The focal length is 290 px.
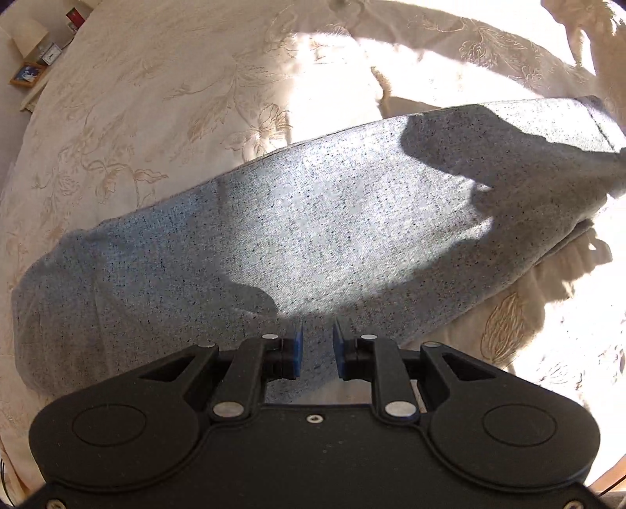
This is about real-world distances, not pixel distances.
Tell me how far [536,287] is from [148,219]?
0.32 meters

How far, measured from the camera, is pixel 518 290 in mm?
170

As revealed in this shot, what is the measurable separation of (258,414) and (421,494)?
1.57 inches

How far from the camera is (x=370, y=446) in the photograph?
4.9 centimetres

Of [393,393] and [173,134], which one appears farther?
[173,134]

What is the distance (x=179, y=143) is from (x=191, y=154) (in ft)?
0.09

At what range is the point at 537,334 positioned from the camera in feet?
0.52

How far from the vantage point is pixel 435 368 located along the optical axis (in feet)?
0.25

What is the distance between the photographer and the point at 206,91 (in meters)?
0.29

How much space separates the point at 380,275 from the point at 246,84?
260 mm

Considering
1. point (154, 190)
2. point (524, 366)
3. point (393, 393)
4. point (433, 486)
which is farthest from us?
point (154, 190)

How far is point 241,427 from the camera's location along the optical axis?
5.4 cm

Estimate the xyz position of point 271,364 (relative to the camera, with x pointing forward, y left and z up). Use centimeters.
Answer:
(9.7, 1.7, -3.9)

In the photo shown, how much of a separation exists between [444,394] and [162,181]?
301 mm

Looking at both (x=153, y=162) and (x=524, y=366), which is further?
(x=153, y=162)

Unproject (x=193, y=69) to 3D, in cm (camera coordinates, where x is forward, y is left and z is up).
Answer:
(31.3, 17.4, 26.0)

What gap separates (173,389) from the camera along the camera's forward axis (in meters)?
0.06

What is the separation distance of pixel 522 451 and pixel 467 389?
0.083 feet

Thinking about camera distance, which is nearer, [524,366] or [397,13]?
[524,366]

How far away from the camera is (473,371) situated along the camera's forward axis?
76 millimetres

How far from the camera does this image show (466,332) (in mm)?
171

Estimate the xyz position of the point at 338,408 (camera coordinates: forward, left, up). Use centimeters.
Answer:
(6.1, -0.5, -3.6)

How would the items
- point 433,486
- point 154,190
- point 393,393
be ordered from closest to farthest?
1. point 433,486
2. point 393,393
3. point 154,190
